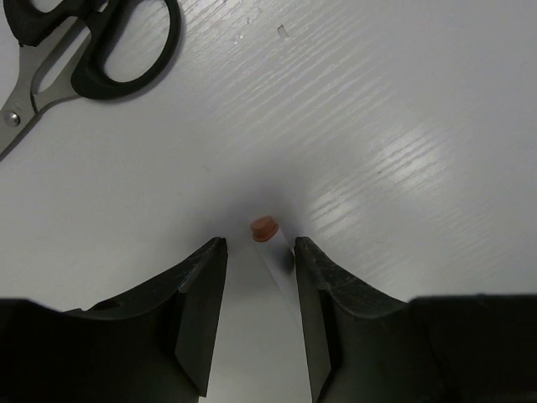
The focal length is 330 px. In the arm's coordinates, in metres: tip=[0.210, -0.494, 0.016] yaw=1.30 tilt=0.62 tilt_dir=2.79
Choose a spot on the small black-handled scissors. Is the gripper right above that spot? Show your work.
Small black-handled scissors: at (39, 31)
Going straight down, the gripper lands at: (257, 241)
Error right in the picture ≈ -0.078 m
Error up in the picture ≈ 0.085 m
Picture right, in the arm's axes = (cos(yaw), sin(yaw)) = (cos(1.30), sin(1.30)) = (0.267, 0.964)
Picture up, in the arm's axes = (-sin(yaw), cos(yaw)) = (-0.964, 0.267)
Move = error right × picture right + error up × picture up = -0.078 × (0.267, 0.964) + 0.085 × (-0.964, 0.267) = (-0.103, -0.052) m
New position = tip + move = (0.210, -0.494) + (-0.103, -0.052) = (0.107, -0.546) m
Distance to move = √((-0.103)² + (-0.052)²) = 0.115 m
Lined up (within 0.02 m)? 0.115 ≥ 0.02, so no
